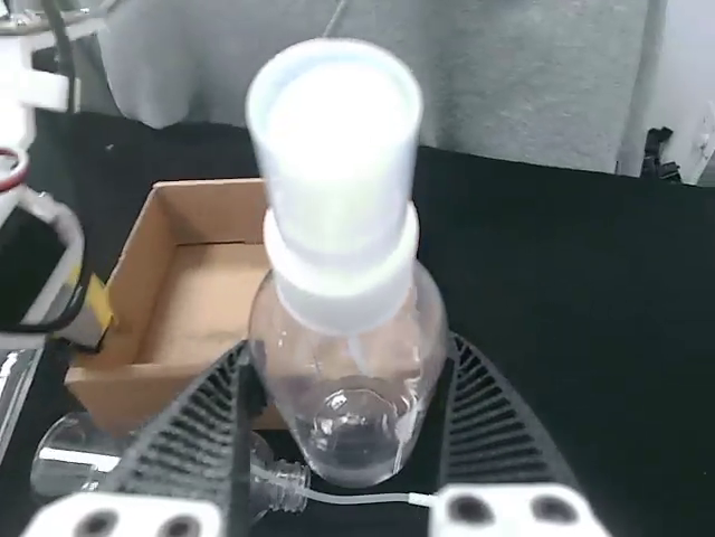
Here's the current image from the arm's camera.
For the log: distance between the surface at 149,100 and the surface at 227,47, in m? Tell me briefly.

Roughly 0.093 metres in a straight line.

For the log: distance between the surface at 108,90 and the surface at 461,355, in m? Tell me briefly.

Roughly 0.502 metres in a straight line.

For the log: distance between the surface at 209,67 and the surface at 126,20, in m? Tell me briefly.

Roughly 0.073 metres in a straight line.

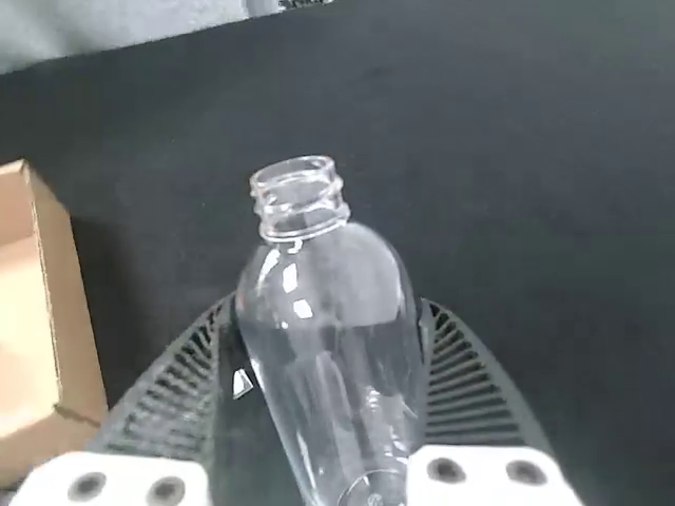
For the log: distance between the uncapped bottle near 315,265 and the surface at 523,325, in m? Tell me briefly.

Roughly 0.177 metres in a straight line.

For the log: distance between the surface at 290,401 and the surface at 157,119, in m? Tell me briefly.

Roughly 0.309 metres in a straight line.

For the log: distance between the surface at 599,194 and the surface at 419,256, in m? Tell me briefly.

Roughly 0.115 metres in a straight line.

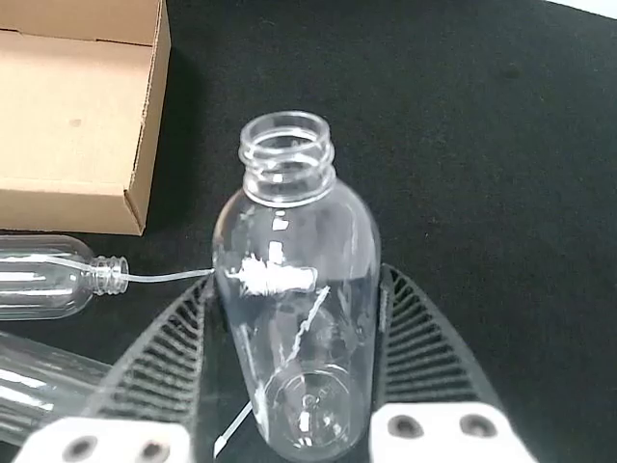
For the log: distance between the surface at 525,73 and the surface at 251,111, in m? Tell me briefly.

Roughly 0.228 metres in a straight line.

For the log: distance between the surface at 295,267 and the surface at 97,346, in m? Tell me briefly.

Roughly 0.172 metres in a straight line.

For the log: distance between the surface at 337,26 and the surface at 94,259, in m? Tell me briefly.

Roughly 0.260 metres in a straight line.

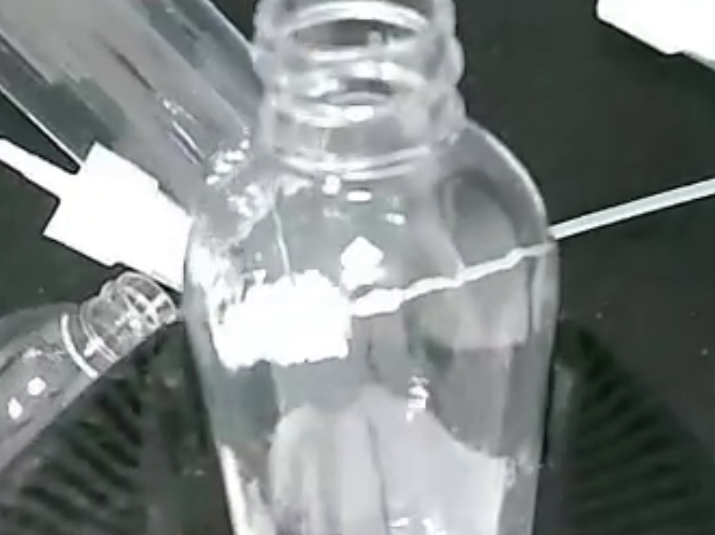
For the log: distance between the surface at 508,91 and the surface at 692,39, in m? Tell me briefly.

Roughly 0.040 metres in a straight line.

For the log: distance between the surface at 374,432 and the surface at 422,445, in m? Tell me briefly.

Roughly 0.006 metres in a straight line.

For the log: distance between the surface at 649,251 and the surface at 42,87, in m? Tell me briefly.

Roughly 0.144 metres in a straight line.

